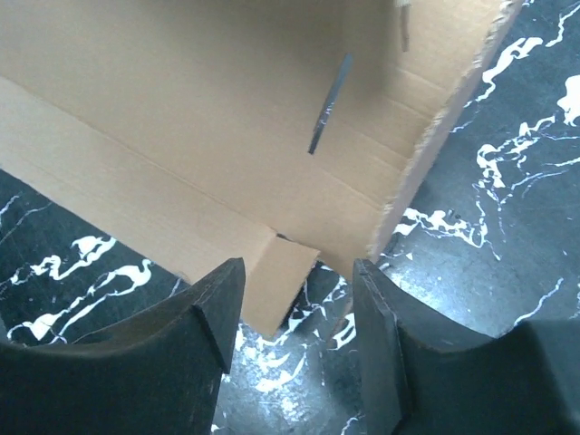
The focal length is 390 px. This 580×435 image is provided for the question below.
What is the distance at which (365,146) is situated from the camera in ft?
0.695

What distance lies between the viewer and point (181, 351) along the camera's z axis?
81mm

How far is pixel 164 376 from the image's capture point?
7.2cm

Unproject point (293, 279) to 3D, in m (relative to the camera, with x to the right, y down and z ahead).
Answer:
(0.002, 0.039, 0.247)

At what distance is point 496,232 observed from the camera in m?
0.236

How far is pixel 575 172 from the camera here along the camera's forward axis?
0.236m

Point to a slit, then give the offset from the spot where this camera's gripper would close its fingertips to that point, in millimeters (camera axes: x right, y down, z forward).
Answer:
(330,104), offset (20, -81, 67)

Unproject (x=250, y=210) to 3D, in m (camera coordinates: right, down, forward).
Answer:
(-0.026, -0.005, 0.270)

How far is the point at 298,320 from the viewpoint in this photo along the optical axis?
9.69 inches

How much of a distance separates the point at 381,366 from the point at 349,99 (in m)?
0.153

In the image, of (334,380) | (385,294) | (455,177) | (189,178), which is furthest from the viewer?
(189,178)

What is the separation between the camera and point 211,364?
0.104m

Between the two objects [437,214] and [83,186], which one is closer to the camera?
[437,214]

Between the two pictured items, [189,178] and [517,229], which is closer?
[517,229]

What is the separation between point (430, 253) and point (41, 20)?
0.299 metres

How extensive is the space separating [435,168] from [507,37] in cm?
11.6

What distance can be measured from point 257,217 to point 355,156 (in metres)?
0.084

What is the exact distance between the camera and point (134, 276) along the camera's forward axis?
0.919 feet
